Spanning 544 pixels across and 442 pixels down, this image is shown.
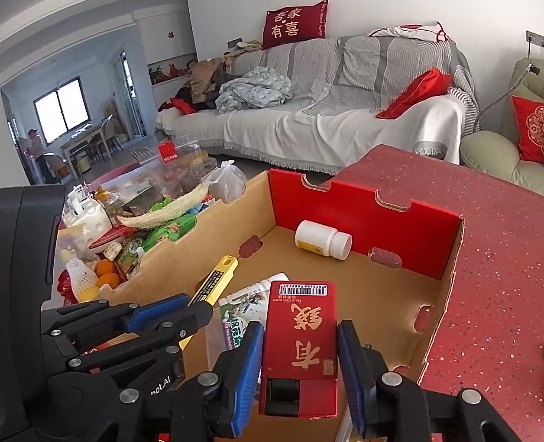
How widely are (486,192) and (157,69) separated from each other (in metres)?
4.797

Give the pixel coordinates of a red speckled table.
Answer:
(515, 267)

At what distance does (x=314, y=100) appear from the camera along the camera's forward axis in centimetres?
170.6

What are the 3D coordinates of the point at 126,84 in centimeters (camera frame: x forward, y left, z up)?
(403.5, 277.9, 266.5)

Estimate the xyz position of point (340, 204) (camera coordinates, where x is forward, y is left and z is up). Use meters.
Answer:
(0.297, -0.077, 0.020)

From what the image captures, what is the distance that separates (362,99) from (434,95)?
627 millimetres

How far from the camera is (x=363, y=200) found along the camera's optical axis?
0.896ft

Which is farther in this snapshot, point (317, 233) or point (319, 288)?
point (317, 233)

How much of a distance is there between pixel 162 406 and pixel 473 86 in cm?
190.1

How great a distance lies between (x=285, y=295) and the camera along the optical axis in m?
0.126

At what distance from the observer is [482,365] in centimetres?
16.1

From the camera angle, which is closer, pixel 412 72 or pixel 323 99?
pixel 412 72

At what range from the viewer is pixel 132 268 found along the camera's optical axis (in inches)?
24.41

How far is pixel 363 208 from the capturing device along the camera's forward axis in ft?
0.912

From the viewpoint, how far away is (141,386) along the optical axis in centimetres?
8.2

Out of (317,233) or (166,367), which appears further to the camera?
(317,233)

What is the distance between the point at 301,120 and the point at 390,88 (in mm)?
623

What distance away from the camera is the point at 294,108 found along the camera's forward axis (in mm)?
1632

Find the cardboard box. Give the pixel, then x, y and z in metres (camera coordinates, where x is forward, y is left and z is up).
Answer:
(441,310), at (0.144, -0.112, -0.057)
